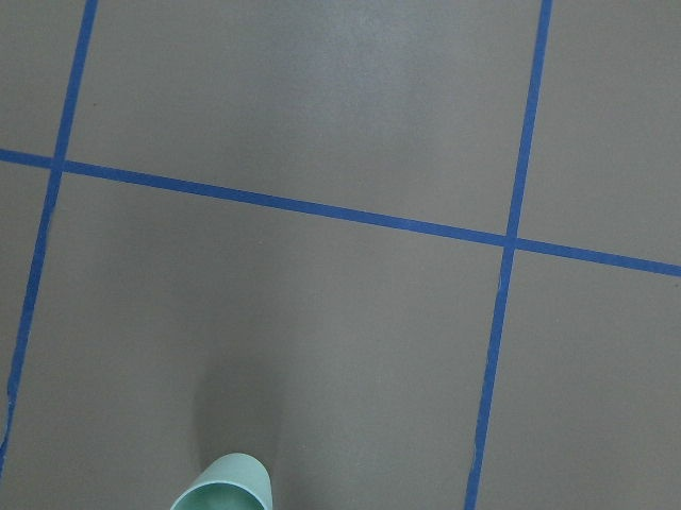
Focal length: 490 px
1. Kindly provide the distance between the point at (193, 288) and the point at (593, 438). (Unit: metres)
0.380 m.
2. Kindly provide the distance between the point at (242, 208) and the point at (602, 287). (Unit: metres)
0.332 m.
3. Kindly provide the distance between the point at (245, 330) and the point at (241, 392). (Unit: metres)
0.053 m.
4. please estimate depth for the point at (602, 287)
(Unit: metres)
0.445 m.
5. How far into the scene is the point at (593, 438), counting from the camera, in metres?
0.440 m.
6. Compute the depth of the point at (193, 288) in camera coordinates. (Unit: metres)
0.426 m.
